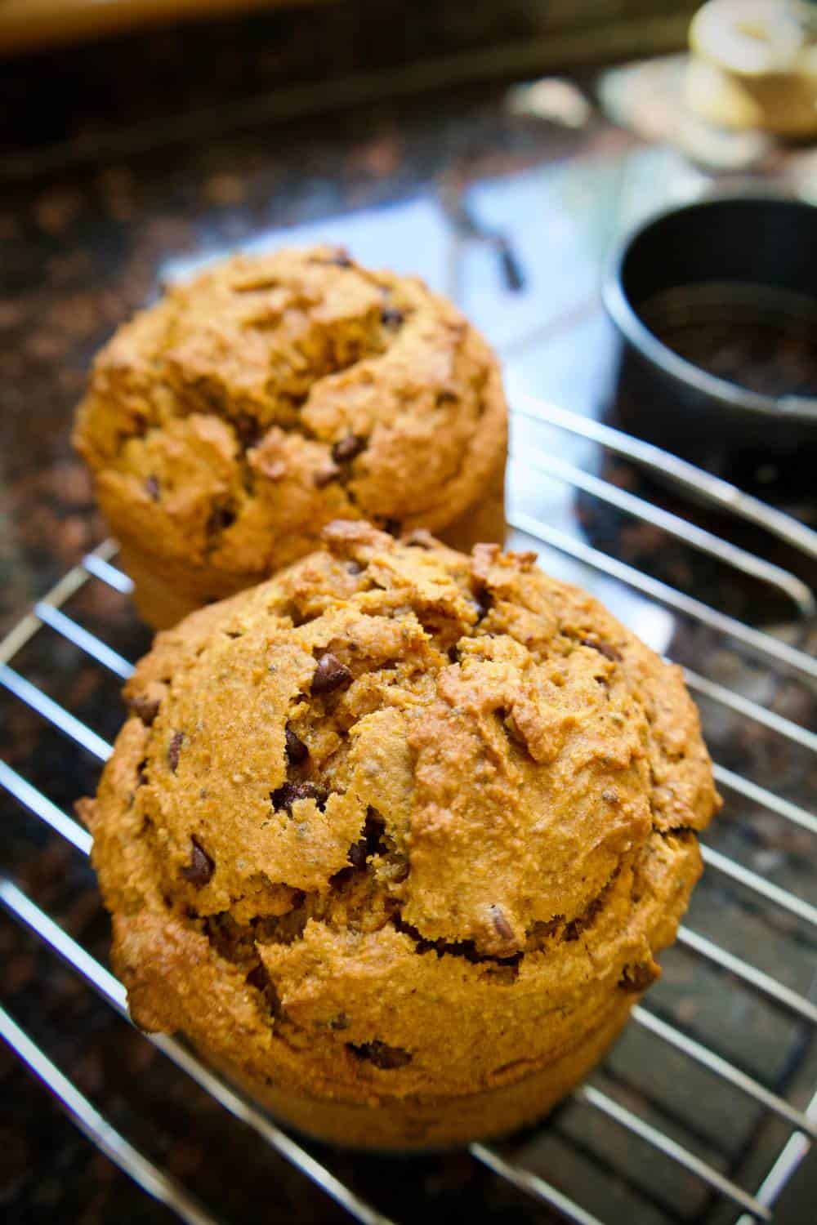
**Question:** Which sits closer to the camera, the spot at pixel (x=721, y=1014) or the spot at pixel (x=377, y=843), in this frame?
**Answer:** spot at pixel (x=377, y=843)

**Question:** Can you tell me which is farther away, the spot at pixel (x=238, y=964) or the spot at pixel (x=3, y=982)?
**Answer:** spot at pixel (x=3, y=982)

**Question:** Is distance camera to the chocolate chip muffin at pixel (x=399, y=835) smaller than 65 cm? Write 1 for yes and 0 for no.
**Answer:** 1

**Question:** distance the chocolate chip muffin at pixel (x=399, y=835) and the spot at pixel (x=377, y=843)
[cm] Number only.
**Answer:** 0.6

